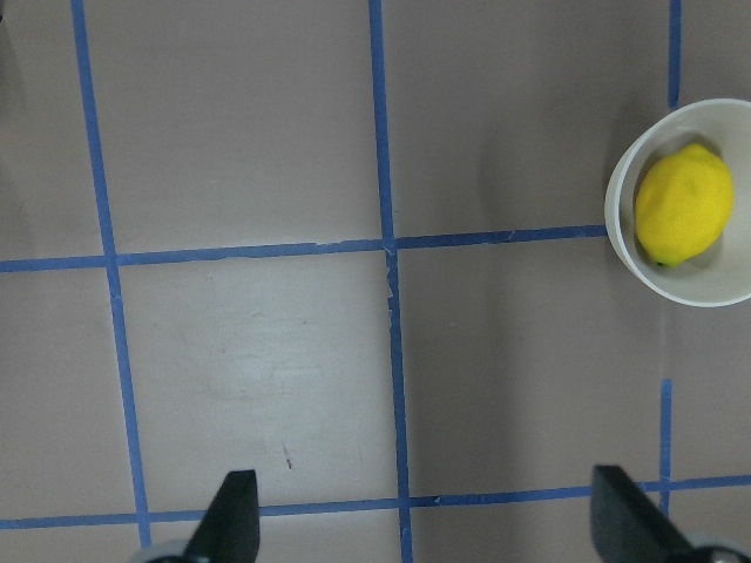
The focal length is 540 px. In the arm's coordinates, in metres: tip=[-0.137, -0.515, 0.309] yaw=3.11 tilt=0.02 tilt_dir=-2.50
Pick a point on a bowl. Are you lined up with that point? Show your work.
Bowl: pixel (618, 239)
Going straight down, the gripper lands at: (389, 312)
Gap right in the image ≈ 0.168 m
Gap up in the image ≈ 0.062 m
Image right, in the arm's axes = (cos(yaw), sin(yaw)) = (cos(3.11), sin(3.11)) = (-1.000, 0.032)
Image up, in the arm's axes = (-sin(yaw), cos(yaw)) = (-0.032, -1.000)
Move = gap right * image right + gap up * image up = 0.168 * (-1.000, 0.032) + 0.062 * (-0.032, -1.000) = (-0.170, -0.057) m
New position = tip + move = (-0.137, -0.515) + (-0.170, -0.057) = (-0.307, -0.572) m
Distance to move = sqrt((-0.170)^2 + (-0.057)^2) = 0.179 m
Lined up (within 0.02 m)? 0.179 >= 0.02, so no
